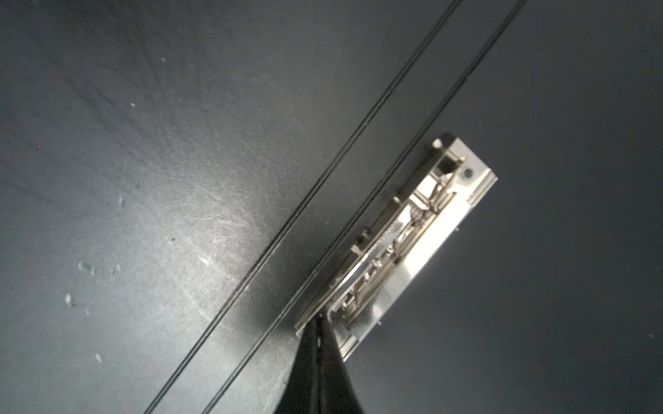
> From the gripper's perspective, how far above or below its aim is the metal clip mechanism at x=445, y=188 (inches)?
up 2.0
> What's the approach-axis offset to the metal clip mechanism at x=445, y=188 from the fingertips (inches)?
1.0
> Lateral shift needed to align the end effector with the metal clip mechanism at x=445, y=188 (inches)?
right 2.1
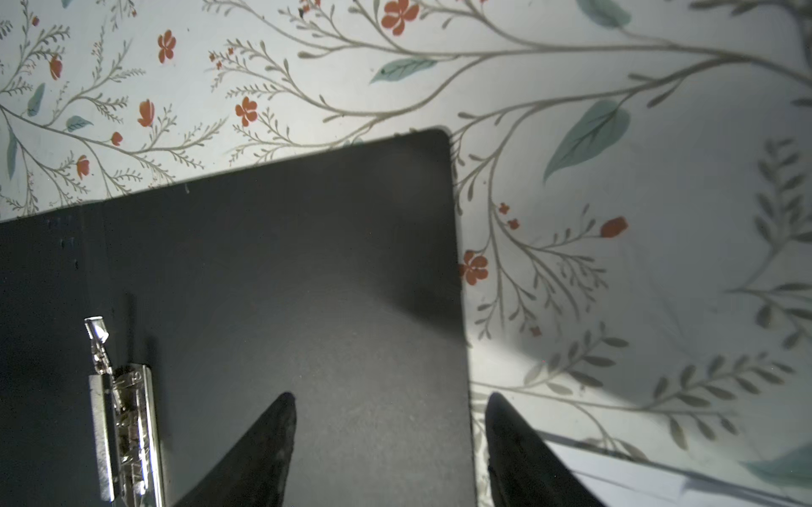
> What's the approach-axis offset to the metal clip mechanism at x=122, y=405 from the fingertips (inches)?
2.4
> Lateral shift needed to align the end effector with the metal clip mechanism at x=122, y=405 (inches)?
left 6.8
